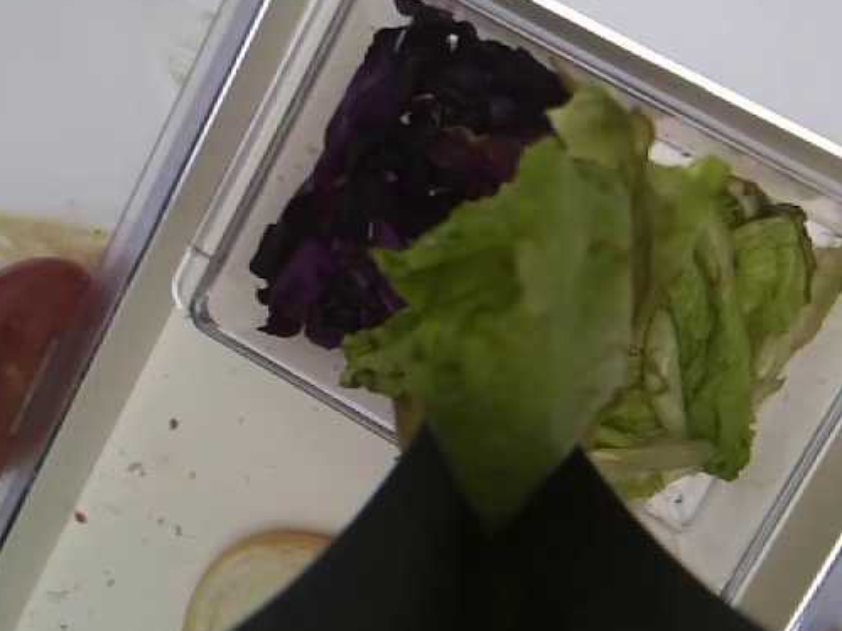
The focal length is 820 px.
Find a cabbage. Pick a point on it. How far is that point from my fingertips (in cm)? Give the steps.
Where the fingertips would meet: pixel (496, 451), depth ≈ 11.9 cm
Cabbage: pixel (394, 167), depth ≈ 27.8 cm
Forward = object depth - fingertip depth = 27.8 - 11.9 = 15.9 cm
Right of the fingertips ≈ -3.5 cm
Down from the fingertips ≈ -5.2 cm
Total distance = sqrt(forward^2 + right^2 + down^2) = sqrt(15.9^2 + (-3.5)^2 + (-5.2)^2) = 17.1 cm
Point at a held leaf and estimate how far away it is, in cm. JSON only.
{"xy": [527, 309], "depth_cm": 9.2}
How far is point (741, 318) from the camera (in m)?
0.271
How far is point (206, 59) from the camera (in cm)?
31.0
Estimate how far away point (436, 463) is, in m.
0.093
